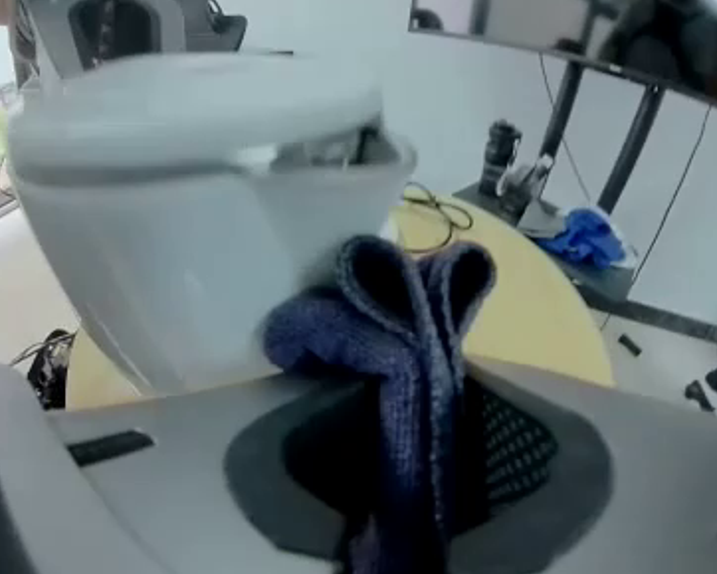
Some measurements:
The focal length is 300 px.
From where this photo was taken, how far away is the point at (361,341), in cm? 9.3
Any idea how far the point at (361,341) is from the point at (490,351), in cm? 24.0
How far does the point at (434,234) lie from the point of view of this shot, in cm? 41.6
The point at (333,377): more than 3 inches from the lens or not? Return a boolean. true
